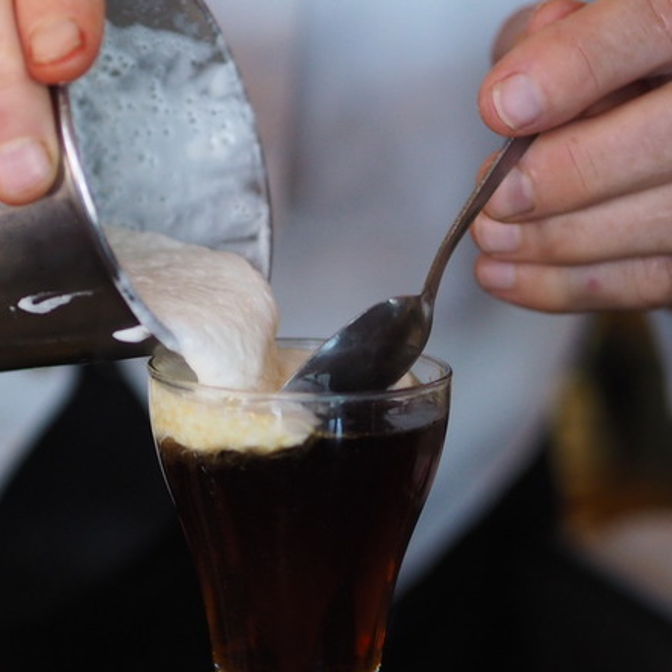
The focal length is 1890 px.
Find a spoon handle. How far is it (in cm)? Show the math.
Location: (474, 207)
Edge pixels: (421, 293), (523, 135)
Apparent span = √((523 - 421)² + (293 - 135)²) = 188 px
True span ≈ 4.8 cm
Distance = focal length · true span / apparent span = 1890 · 4.8 / 188 = 48.3 cm
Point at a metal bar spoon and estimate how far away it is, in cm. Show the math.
Location: (398, 316)
Edge pixels: (333, 390), (533, 135)
Apparent span = √((533 - 333)² + (390 - 135)²) = 324 px
True span ≈ 7.6 cm
Distance = focal length · true span / apparent span = 1890 · 7.6 / 324 = 44.3 cm
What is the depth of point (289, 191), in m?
0.685
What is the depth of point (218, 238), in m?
0.484
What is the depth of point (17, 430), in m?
0.674
